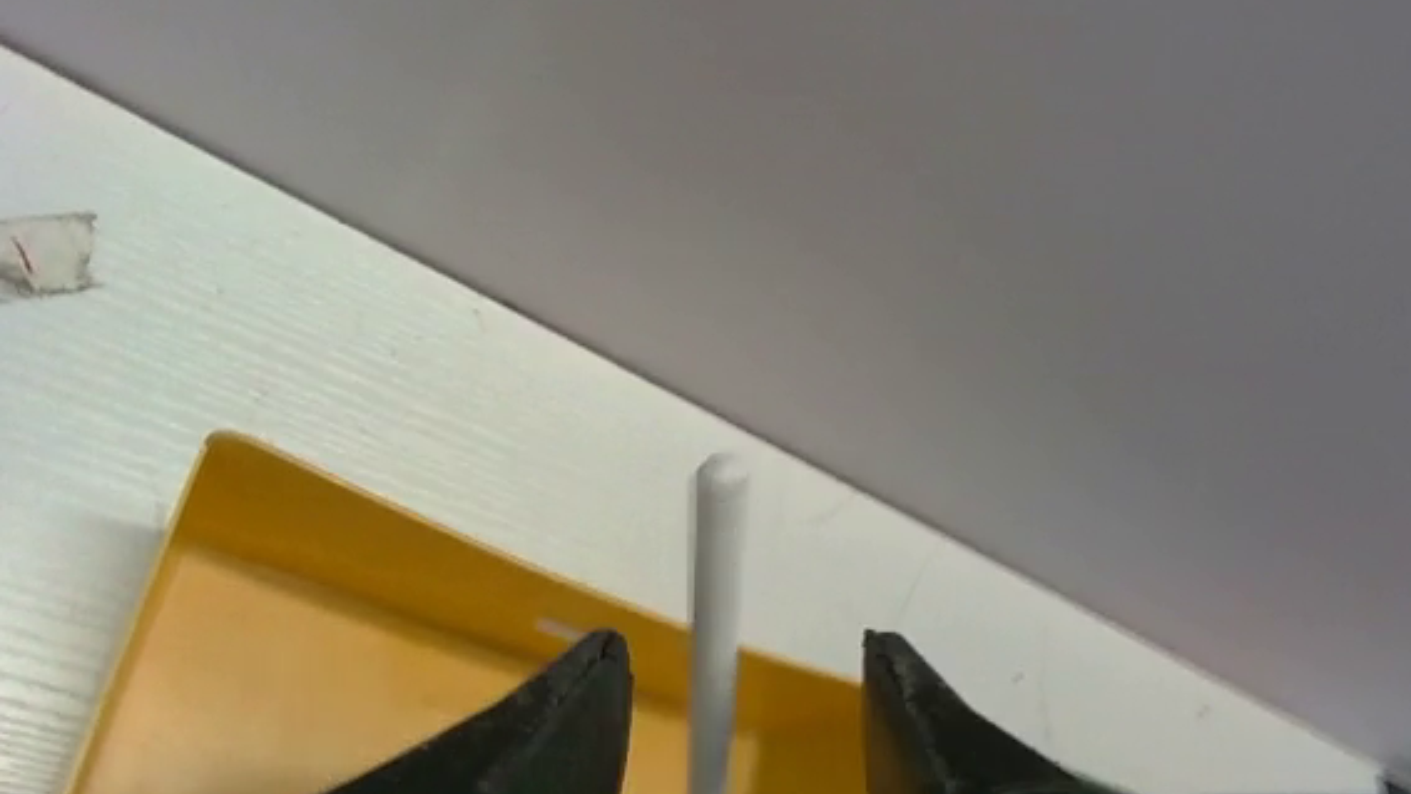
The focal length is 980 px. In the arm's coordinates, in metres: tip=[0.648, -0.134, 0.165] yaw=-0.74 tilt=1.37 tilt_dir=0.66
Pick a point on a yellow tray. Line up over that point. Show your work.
Yellow tray: pixel (317, 630)
Going straight down, the gripper lands at: (405, 783)
Error right in the image ~ -0.029 m
Error up in the image ~ 0.035 m
Image right, in the arm's axes = (cos(yaw), sin(yaw)) = (cos(-0.74), sin(-0.74)) = (0.738, -0.674)
Image up, in the arm's axes = (-sin(yaw), cos(yaw)) = (0.674, 0.738)
Move = error right * image right + error up * image up = -0.029 * (0.738, -0.674) + 0.035 * (0.674, 0.738) = (0.002, 0.045) m
Goal = tip + move = (0.648, -0.134) + (0.002, 0.045) = (0.650, -0.089) m
Length of the move = sqrt(0.002**2 + 0.045**2) = 0.045 m
Lined up already (within 0.02 m)? 0.045 >= 0.02, so no
